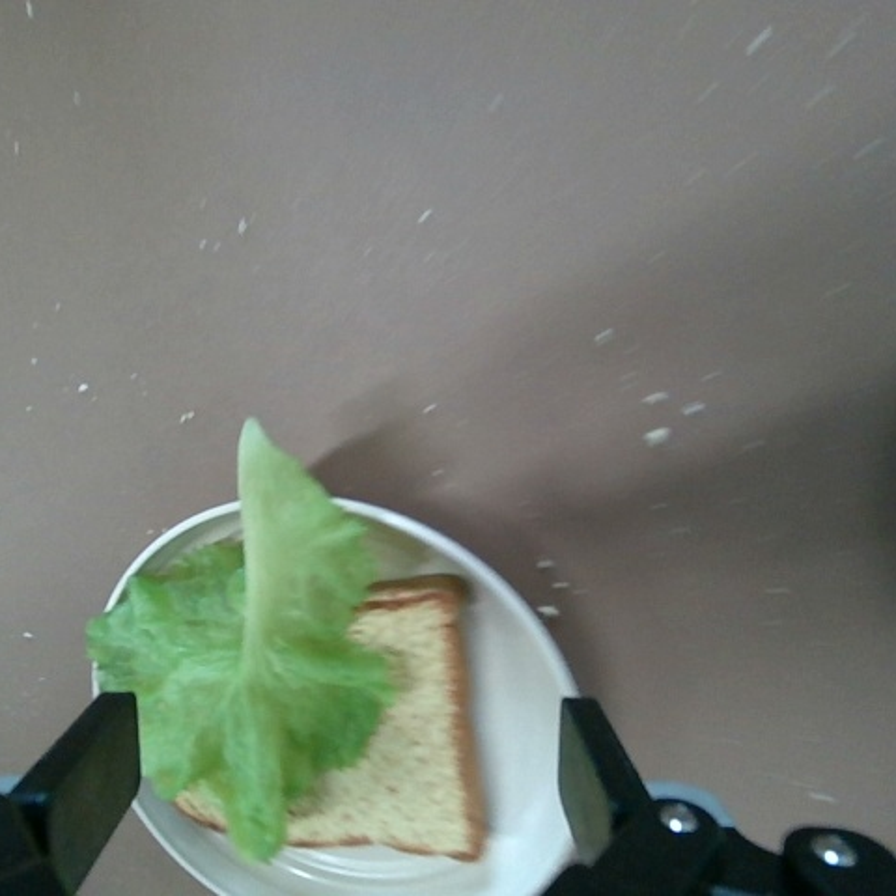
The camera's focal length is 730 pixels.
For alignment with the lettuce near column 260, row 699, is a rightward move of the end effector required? No
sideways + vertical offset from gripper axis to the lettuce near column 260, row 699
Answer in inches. left by 1.6, then down by 1.6
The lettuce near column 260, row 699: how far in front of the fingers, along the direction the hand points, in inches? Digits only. 3.6
